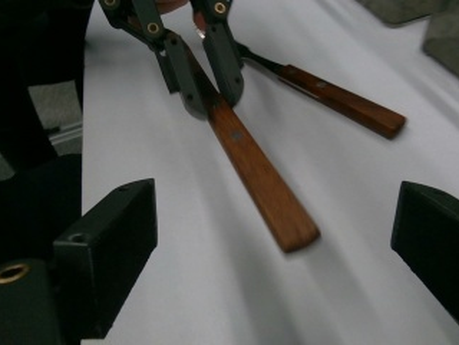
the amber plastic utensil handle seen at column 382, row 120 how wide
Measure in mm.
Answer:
15 millimetres
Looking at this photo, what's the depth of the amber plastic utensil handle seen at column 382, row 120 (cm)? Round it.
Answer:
19 centimetres
